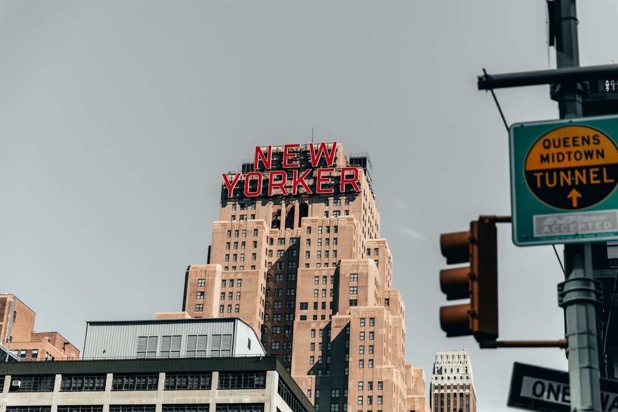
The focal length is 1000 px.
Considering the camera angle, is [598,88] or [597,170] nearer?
[597,170]

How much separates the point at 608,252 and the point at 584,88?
45.9 metres

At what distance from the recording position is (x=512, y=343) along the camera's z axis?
47.5 feet

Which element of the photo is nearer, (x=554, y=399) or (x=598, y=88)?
(x=554, y=399)

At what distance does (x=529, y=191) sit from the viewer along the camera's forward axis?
14953mm

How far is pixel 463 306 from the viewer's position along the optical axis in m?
14.0

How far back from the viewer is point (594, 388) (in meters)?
14.1

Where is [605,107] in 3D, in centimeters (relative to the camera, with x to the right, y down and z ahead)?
(1871, -623, 6288)

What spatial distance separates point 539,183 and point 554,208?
46 cm

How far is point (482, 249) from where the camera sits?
1432 centimetres

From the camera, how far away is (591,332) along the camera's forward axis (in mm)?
14367

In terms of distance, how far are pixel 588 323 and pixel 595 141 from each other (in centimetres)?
273

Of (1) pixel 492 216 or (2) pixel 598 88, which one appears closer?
(1) pixel 492 216

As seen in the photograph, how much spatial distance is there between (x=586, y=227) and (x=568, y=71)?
258 centimetres

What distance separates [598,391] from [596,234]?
2243 mm

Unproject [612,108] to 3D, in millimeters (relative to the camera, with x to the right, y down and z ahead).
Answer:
(19031, -6130, 62656)

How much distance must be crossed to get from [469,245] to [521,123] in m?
2.30

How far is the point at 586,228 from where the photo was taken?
47.6ft

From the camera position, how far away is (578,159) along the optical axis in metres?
14.8

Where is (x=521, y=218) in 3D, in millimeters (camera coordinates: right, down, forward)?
(3154, 193, 14828)

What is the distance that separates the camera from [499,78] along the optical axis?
15570mm
